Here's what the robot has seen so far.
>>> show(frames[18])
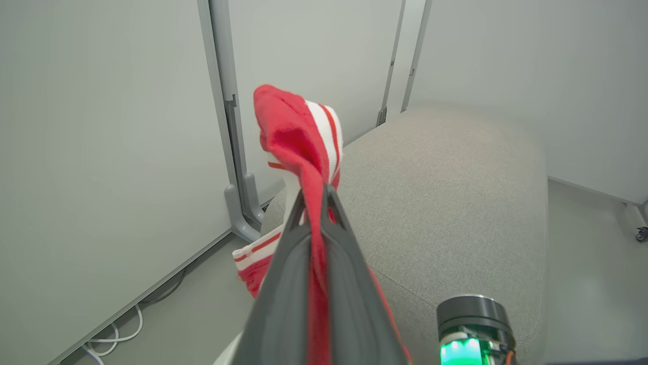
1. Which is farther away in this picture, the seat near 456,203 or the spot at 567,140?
The spot at 567,140.
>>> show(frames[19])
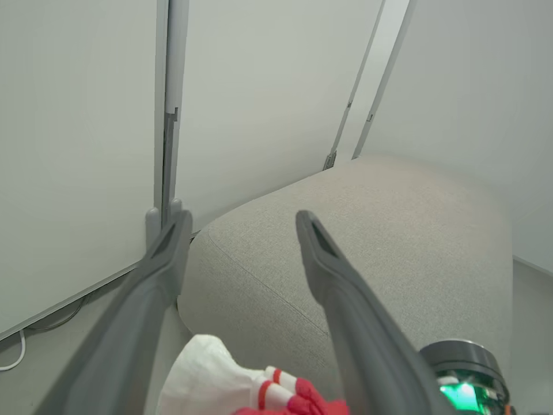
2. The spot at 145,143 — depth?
~61.6 cm.
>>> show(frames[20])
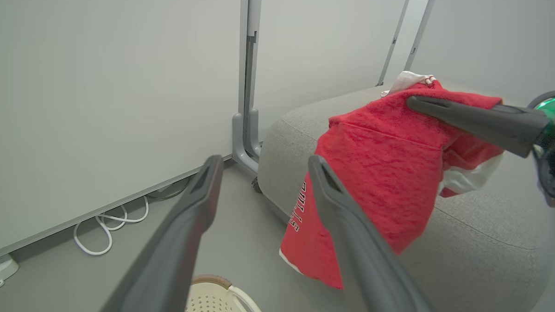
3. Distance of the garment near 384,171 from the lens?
~18.2 cm.
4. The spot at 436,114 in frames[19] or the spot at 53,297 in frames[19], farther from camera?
The spot at 436,114 in frames[19].
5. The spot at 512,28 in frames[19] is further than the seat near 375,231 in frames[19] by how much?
~41.3 cm.
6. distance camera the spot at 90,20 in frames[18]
~37.5 cm.
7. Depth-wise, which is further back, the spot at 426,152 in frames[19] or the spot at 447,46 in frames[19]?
The spot at 426,152 in frames[19].
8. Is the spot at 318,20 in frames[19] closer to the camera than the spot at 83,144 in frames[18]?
No.
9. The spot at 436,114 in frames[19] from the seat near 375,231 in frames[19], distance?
~93.1 cm.
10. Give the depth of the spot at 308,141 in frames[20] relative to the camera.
~49.1 cm.
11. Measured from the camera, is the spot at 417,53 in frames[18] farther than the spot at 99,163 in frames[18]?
Yes.
